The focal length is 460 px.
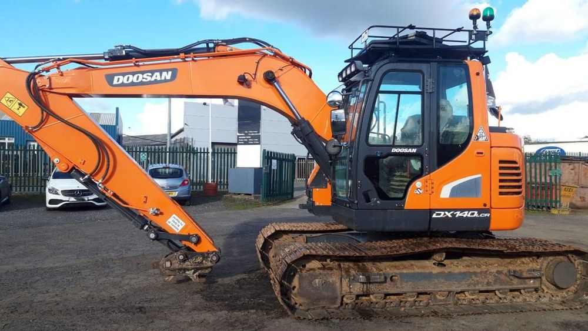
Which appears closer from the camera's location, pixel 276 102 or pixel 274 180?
pixel 276 102

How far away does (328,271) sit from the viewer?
200 inches

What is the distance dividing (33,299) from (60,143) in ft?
6.56

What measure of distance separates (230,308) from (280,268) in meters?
0.93

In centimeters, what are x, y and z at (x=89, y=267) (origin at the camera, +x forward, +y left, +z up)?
(734, 325, -163)

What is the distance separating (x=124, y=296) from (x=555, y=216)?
44.7 feet

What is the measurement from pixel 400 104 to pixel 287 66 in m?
1.50

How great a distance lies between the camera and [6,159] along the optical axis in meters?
18.4

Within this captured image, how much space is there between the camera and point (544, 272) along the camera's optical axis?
5.58 m

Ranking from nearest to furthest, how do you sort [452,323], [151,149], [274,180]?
[452,323], [274,180], [151,149]

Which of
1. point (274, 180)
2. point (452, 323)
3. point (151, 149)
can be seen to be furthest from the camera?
point (151, 149)

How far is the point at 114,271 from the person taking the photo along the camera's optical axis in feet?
23.2

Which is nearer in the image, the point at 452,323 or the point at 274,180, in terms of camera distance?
the point at 452,323

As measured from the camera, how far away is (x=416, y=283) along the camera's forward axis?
5.29 metres

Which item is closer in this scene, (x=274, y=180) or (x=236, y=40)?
(x=236, y=40)

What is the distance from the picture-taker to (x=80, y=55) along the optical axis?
5609mm

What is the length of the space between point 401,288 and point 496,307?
47.3 inches

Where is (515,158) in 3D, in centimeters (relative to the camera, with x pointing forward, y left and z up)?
(538, -259, 8)

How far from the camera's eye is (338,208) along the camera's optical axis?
220 inches

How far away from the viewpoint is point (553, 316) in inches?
212

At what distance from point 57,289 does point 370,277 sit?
13.6ft

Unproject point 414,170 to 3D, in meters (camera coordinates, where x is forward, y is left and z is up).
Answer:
(5.22, -1.37, -0.06)

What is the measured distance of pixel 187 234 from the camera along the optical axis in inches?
221
